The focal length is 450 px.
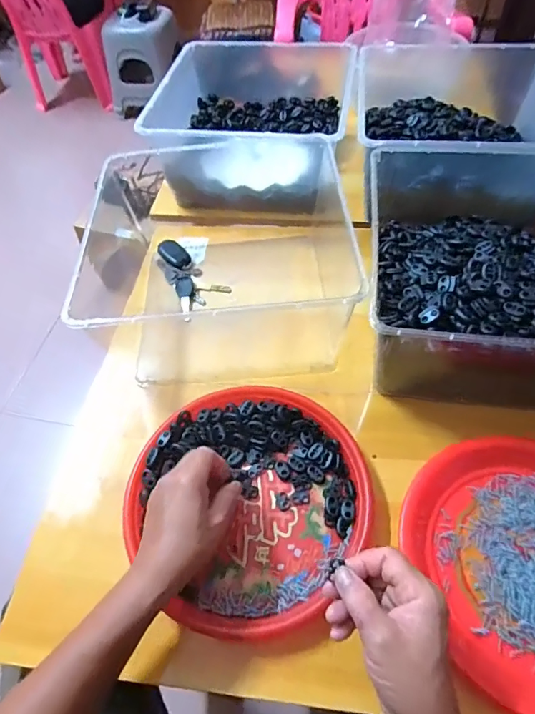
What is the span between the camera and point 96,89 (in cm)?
209.3

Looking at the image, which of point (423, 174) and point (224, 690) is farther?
point (423, 174)

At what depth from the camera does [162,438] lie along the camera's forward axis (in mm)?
474

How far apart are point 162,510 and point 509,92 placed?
0.89m

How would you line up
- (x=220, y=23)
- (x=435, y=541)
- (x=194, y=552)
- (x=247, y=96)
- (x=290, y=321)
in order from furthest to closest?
(x=220, y=23) > (x=247, y=96) > (x=290, y=321) > (x=435, y=541) > (x=194, y=552)

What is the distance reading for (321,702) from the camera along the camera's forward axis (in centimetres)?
37.8

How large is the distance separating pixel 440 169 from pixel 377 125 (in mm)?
130

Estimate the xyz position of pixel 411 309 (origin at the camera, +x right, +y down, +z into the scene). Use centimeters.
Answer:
(14.4, -4.7, 44.7)

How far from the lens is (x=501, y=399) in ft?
1.53

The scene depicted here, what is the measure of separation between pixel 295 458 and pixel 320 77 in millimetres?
816

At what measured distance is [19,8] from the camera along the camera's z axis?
177.5 cm

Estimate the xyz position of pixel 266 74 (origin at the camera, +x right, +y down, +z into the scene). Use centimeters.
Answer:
(-0.2, -60.3, 95.6)

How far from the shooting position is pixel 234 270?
66.1cm

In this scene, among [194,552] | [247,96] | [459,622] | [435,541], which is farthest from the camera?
[247,96]

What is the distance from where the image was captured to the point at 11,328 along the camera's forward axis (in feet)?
6.29

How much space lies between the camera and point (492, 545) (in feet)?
1.36

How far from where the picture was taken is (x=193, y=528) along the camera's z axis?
1.153 feet

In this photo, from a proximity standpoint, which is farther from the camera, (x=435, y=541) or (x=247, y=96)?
(x=247, y=96)

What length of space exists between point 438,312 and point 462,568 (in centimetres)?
23.9

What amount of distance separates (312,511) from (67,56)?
2.27 meters

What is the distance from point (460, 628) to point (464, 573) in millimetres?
46

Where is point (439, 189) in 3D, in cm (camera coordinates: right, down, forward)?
(26.3, -25.5, 68.5)

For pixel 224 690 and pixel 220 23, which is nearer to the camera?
pixel 224 690
